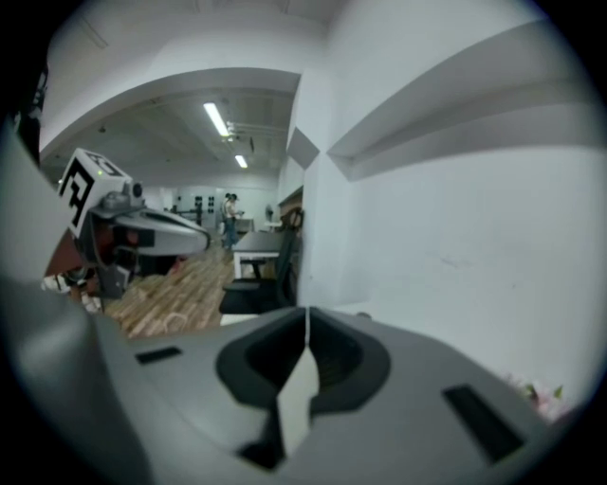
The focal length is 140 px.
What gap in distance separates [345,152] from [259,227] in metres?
5.553

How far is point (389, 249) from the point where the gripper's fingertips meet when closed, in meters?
0.505

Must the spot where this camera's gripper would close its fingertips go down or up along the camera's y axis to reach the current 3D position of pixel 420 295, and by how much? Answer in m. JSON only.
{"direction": "down", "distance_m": 0.122}

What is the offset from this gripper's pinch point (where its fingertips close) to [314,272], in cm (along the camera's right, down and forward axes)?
(4.3, 15.3, 72.8)

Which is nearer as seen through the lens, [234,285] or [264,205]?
[234,285]

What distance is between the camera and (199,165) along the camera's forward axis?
4648mm

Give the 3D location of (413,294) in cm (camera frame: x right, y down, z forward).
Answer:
(33.6, 18.0, 37.7)

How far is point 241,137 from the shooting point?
2845 mm

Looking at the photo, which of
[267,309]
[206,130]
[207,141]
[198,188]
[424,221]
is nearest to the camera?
[424,221]

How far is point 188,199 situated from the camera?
475.9 cm

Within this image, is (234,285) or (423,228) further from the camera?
(234,285)

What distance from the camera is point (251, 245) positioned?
4.898 ft

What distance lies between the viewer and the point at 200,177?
476.7cm

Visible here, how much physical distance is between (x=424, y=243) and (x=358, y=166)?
1.739ft

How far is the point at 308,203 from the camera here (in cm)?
94.1

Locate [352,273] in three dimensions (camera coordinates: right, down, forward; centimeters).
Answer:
(23.9, 19.3, 74.5)

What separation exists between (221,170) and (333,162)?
6.033m

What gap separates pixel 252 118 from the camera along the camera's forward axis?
253.2cm

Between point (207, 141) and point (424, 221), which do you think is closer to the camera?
point (424, 221)

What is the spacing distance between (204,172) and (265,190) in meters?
2.685

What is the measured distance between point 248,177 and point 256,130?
120.06 inches

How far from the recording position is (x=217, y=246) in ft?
13.023

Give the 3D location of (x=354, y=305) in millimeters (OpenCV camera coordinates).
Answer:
(197, 292, 565)

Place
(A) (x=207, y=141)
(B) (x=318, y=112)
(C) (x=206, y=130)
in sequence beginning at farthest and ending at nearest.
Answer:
(A) (x=207, y=141) → (C) (x=206, y=130) → (B) (x=318, y=112)

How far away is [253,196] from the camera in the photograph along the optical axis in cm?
550.2

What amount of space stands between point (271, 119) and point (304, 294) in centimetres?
358.1

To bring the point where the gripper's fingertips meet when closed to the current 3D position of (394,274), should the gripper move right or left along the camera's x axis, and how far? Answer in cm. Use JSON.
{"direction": "right", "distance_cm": 32.0}
